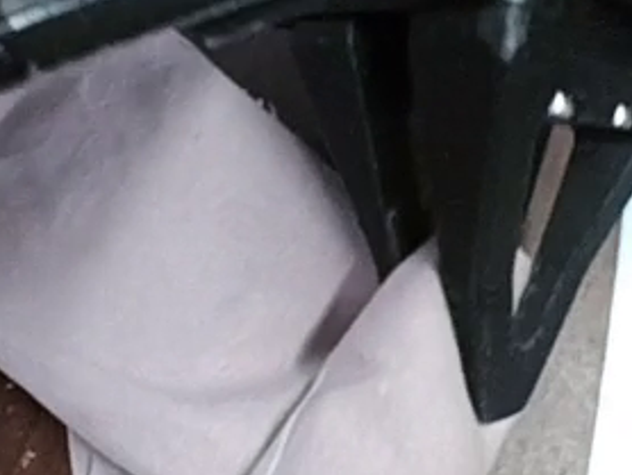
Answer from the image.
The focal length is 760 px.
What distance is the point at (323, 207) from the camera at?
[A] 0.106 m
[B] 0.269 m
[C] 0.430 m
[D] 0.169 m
[D]
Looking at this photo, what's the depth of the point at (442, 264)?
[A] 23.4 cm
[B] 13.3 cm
[B]
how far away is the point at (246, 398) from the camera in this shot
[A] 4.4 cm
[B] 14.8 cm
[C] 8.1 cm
[B]
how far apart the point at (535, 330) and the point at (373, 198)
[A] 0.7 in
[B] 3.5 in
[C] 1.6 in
[C]
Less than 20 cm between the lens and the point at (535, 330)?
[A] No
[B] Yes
[B]
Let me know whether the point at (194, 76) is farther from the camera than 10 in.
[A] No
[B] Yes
[A]
